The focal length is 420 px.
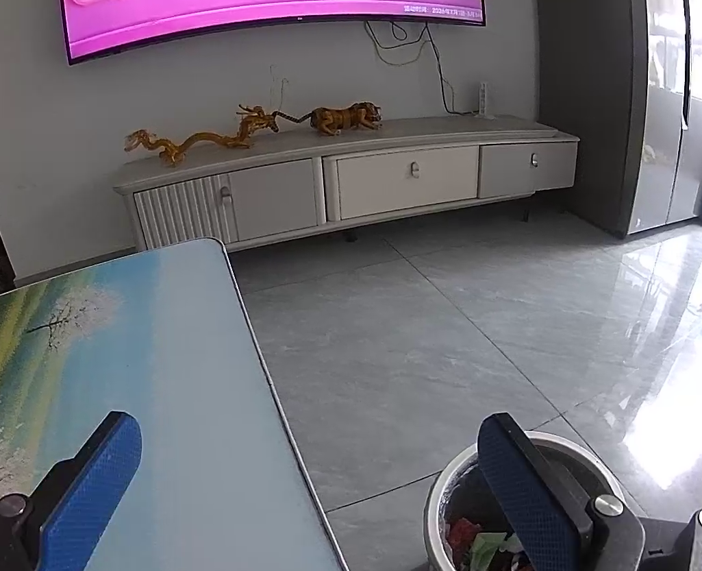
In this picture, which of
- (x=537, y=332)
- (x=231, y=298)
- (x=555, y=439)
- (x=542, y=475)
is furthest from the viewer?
(x=537, y=332)

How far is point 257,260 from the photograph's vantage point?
144.9 cm

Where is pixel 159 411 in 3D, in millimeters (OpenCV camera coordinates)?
(-143, 95, 284)

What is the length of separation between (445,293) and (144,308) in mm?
980

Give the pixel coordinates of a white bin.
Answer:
(436, 515)

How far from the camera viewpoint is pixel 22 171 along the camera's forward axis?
3.687 ft

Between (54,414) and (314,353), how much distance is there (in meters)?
0.773

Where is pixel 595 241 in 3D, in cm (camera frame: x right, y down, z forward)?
(101.9, -18.6, 153.6)

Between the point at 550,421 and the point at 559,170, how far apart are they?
1.210m

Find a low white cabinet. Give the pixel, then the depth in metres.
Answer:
(385, 179), 1.373 metres

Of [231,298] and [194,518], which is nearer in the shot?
[194,518]

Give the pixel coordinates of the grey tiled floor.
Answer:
[454, 316]

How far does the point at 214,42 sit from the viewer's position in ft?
3.887

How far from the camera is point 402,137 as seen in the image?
1.331m

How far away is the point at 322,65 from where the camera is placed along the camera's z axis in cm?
137.3

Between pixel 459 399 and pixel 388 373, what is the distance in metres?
0.178

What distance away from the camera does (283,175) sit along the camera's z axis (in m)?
1.233

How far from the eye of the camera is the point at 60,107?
3.547ft

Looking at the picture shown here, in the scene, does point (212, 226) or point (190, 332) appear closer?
point (190, 332)

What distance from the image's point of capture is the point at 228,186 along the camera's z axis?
1.184 meters
